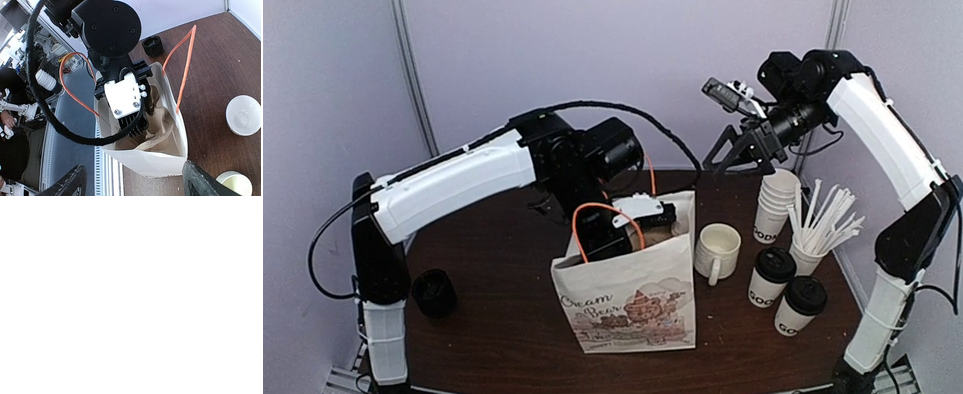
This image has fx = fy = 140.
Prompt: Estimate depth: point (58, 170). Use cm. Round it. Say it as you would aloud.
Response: fifty-six centimetres

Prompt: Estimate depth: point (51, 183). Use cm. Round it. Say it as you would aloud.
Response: fifty-four centimetres

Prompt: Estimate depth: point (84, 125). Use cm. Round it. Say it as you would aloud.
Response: sixty-two centimetres

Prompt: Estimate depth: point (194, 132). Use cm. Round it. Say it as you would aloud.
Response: thirty-nine centimetres

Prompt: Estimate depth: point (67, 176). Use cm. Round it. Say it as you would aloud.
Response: seven centimetres

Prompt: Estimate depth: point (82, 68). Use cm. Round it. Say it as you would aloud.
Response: eighty-eight centimetres

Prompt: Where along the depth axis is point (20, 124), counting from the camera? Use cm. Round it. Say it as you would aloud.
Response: eighty-six centimetres

